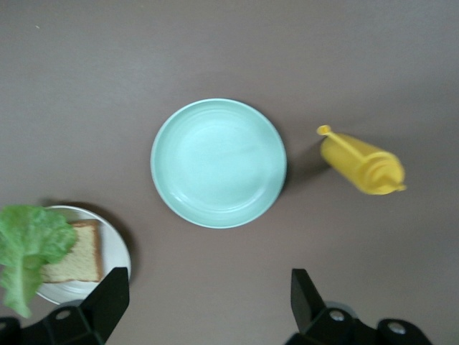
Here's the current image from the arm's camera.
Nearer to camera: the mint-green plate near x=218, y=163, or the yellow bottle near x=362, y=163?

yellow bottle

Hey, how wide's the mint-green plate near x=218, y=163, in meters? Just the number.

0.199

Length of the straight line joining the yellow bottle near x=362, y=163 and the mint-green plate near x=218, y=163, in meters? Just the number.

0.212

